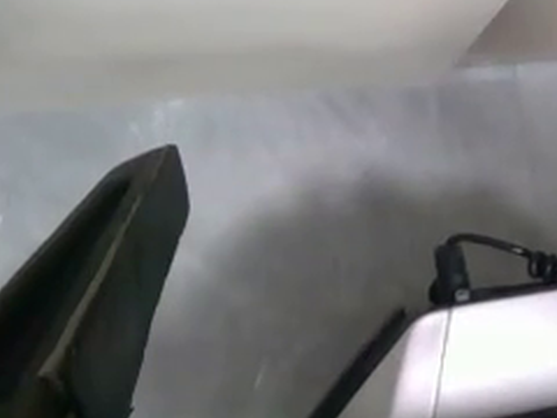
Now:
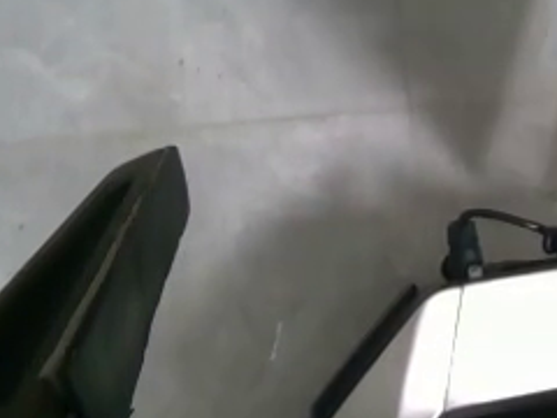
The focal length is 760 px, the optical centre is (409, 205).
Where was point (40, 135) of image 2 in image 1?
[203, 336]
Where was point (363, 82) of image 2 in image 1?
hidden
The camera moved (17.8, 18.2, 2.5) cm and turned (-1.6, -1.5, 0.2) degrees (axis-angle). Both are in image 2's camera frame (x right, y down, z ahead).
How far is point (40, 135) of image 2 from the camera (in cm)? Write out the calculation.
Same point in image 1: (203, 336)
Lens distortion: small
Corrected for the turn = (203, 336) rotated by (1.6, 1.5, -0.2) degrees = (225, 314)
Shift in x = 225 - 40 = 185 px
Pixels from centre = 225 - 409 = -184 px
Depth = (focal length · move right - pixels from centre · move ahead) / shift = (760 · 17.8 - (-184) · 2.5) / 185 = (13528 - (-460)) / 185 = 13988 / 185 = 75.6 cm
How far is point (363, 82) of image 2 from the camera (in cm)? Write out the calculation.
Same point in image 1: hidden, so can't triangulate
Depth ≈ 81.8 cm
